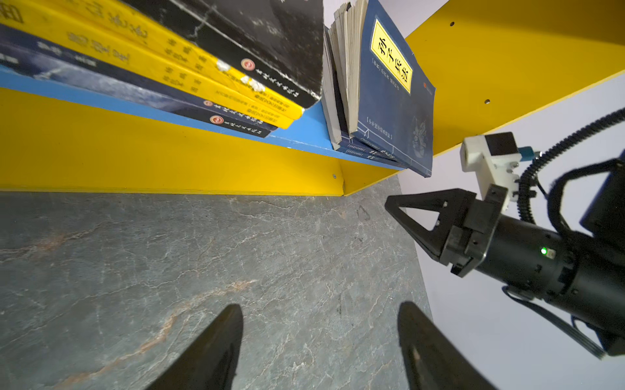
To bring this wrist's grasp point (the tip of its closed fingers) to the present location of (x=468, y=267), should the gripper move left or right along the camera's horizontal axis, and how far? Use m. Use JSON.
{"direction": "right", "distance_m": 0.143}

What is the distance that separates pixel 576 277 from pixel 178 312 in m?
0.340

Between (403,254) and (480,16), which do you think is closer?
(480,16)

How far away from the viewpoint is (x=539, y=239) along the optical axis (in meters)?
0.181

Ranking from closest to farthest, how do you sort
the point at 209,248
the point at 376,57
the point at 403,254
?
1. the point at 376,57
2. the point at 209,248
3. the point at 403,254

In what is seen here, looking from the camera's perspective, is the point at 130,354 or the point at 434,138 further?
the point at 434,138

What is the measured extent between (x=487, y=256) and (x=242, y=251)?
0.263 m

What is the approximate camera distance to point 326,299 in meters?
0.352

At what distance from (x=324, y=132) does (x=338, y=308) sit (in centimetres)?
27.3

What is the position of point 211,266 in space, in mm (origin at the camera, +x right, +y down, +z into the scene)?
(-121, 81, 252)

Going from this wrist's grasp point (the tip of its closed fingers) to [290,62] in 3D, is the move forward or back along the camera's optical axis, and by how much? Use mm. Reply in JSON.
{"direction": "forward", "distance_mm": 21}

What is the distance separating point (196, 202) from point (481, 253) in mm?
291

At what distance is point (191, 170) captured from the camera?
26.0 centimetres

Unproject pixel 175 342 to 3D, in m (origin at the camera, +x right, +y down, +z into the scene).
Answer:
(-0.136, 0.135, 0.211)

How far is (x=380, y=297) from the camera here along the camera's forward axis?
448 mm

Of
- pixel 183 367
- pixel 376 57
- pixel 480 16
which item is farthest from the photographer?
pixel 480 16

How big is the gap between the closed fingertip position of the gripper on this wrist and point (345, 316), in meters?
0.313

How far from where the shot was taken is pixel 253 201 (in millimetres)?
316

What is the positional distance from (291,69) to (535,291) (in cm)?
24.5

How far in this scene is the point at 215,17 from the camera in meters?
0.089

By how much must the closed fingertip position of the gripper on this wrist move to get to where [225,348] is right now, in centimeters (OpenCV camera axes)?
(-3.2, 0.1, -1.6)

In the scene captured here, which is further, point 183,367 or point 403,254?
point 403,254

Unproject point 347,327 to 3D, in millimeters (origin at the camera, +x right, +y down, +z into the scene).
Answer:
(52, 210, 364)

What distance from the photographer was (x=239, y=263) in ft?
0.904

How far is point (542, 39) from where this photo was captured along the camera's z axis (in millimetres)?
259

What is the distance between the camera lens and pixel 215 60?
0.100 m

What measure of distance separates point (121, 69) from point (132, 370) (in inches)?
8.81
